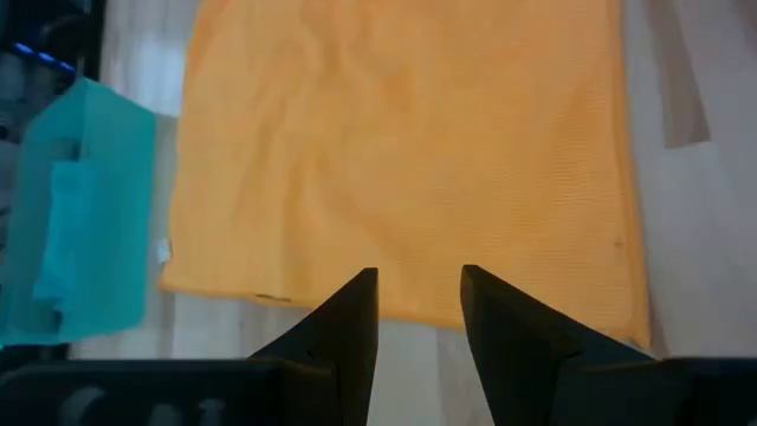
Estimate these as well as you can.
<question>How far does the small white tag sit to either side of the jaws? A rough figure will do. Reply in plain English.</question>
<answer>About 9 in left.</answer>
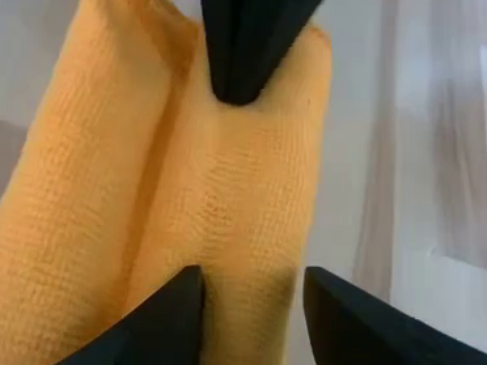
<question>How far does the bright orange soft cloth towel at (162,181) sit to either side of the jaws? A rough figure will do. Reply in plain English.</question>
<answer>About 1 in left.</answer>
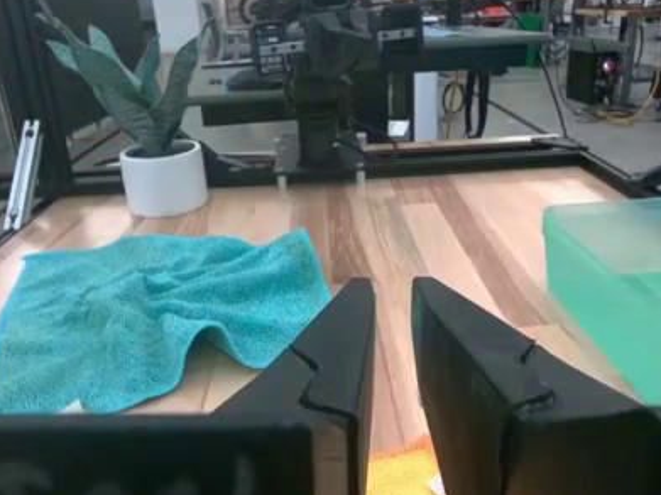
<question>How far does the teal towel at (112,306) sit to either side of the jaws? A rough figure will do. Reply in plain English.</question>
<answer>About 7 in left.</answer>
